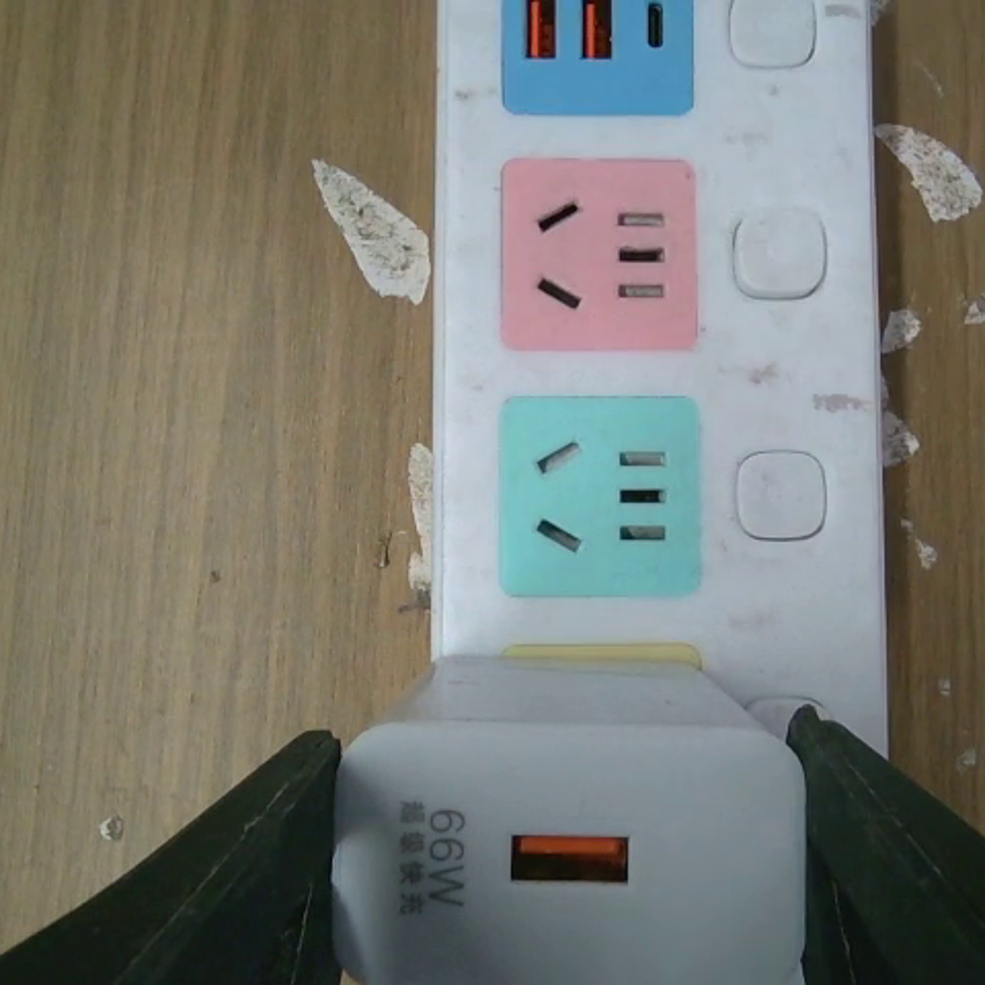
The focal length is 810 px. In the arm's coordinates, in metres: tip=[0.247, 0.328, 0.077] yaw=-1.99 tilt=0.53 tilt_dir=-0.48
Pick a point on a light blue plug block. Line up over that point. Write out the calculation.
Light blue plug block: at (596, 470)
Going straight down, the gripper lands at: (569, 771)
Gap right in the picture ≈ 0.005 m
Gap up in the picture ≈ 0.040 m
Picture right, in the arm's axes = (cos(yaw), sin(yaw)) = (cos(-1.99), sin(-1.99)) = (-0.407, -0.913)
Picture up, in the arm's axes = (-sin(yaw), cos(yaw)) = (0.913, -0.407)
Move = gap right × picture right + gap up × picture up = 0.005 × (-0.407, -0.913) + 0.040 × (0.913, -0.407) = (0.034, -0.021) m
New position = tip + move = (0.247, 0.328) + (0.034, -0.021) = (0.281, 0.307) m
Length of the move = √(0.034² + (-0.021)²) = 0.040 m
Already lined up (within 0.02 m)? 0.040 ≥ 0.02, so no
